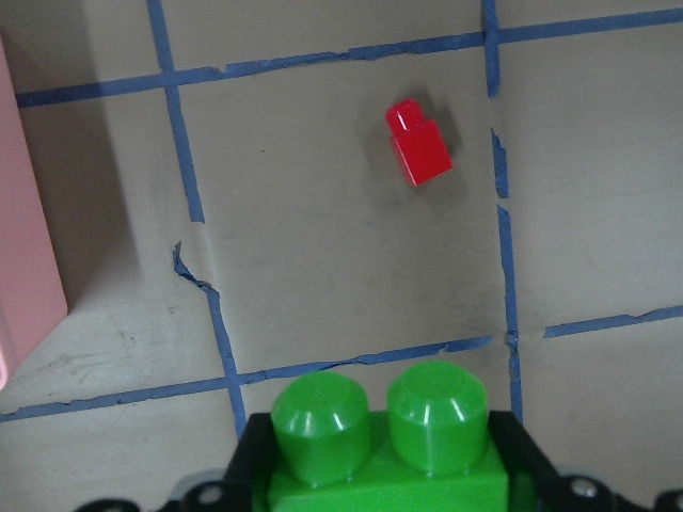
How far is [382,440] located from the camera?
135 mm

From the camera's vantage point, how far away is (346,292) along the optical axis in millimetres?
401

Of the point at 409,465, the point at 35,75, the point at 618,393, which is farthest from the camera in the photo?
the point at 618,393

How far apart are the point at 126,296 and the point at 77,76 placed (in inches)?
6.47

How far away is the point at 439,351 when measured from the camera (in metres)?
0.42

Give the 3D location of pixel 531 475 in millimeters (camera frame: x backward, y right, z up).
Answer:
(-115, 44, -51)

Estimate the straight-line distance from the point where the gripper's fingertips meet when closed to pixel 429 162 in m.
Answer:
0.23

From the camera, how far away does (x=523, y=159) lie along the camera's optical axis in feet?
1.27

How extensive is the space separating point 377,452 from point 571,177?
0.33 meters

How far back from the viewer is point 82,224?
1.226 feet

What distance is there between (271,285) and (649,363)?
33.7 centimetres

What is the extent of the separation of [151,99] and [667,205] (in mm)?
413

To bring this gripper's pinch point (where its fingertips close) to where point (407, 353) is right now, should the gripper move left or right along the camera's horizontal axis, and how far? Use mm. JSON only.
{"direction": "right", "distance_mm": 41}

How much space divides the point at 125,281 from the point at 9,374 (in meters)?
0.11

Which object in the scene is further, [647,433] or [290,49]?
[647,433]

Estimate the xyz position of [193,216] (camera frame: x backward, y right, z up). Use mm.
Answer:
(-378, -114, 31)

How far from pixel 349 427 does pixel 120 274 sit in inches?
12.37

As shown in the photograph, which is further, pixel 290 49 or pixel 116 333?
pixel 116 333

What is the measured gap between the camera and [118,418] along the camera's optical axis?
16.19 inches

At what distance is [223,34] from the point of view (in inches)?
13.84

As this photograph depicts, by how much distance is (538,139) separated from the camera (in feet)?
1.26

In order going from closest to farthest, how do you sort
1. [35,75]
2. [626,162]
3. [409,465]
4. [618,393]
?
[409,465] < [35,75] < [626,162] < [618,393]

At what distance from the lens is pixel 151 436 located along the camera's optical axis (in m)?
0.42

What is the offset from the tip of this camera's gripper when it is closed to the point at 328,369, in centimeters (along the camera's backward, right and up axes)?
(-25.4, -2.5, -3.7)

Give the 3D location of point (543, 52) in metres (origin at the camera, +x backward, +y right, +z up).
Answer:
(-0.370, 0.149, 0.152)

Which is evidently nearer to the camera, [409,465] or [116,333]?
[409,465]

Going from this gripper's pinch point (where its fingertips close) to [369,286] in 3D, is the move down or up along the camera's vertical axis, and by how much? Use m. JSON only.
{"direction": "up", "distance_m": 0.033}
